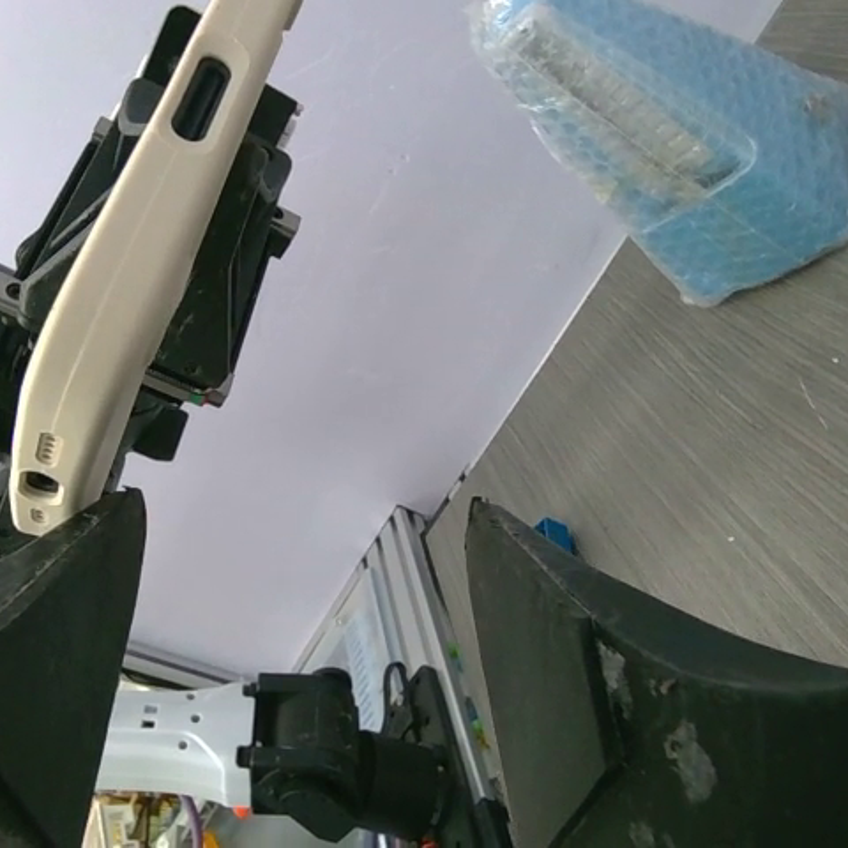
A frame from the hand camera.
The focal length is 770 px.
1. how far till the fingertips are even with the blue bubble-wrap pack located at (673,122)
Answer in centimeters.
28.2 centimeters
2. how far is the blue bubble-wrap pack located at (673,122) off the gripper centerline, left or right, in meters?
0.184 meters to the right
